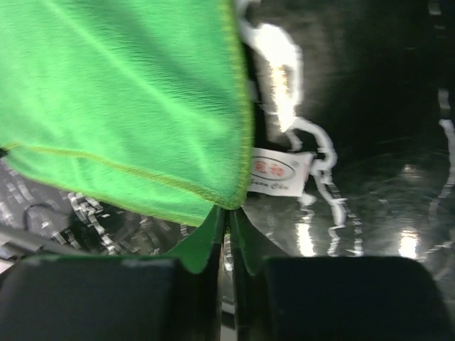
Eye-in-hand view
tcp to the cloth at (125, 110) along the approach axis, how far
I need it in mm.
Approx. 53 mm

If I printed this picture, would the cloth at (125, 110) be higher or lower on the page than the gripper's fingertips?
Higher

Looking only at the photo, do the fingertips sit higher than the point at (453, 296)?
Yes

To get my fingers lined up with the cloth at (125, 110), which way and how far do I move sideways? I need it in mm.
Left by 60 mm

